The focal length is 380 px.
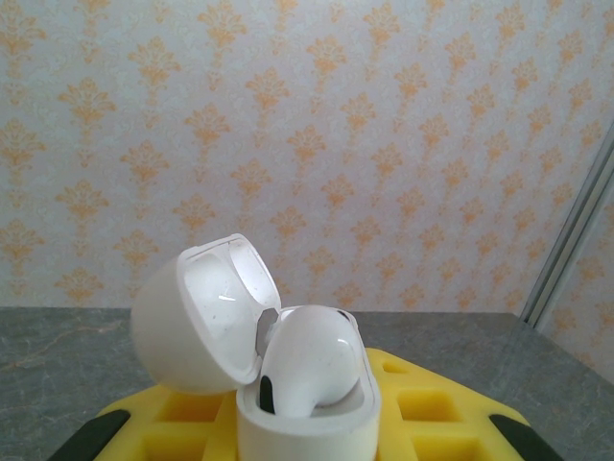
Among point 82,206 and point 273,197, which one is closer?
point 82,206

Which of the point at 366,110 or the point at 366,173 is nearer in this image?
the point at 366,110

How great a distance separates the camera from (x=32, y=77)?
16.65 inches

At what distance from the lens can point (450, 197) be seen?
26.84 inches

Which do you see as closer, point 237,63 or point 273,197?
point 237,63

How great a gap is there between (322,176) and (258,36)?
21.4 cm

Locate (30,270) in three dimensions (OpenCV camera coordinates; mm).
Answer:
(-363, 52, 498)

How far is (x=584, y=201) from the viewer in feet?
2.54

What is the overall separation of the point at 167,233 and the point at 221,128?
16.8 cm

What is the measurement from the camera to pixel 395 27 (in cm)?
53.3

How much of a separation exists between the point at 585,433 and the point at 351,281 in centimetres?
39.7

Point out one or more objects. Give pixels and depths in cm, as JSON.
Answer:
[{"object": "white charging case", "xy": [305, 423], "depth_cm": 4.9}]

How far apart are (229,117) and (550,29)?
54.5cm

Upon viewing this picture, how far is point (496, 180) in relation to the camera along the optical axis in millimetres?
701

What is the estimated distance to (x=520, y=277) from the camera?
0.83 meters

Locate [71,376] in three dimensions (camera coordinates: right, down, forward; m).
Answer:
(-0.261, 0.163, 0.422)

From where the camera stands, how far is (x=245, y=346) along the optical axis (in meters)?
0.06

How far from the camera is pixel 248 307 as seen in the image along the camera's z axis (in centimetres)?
7.3
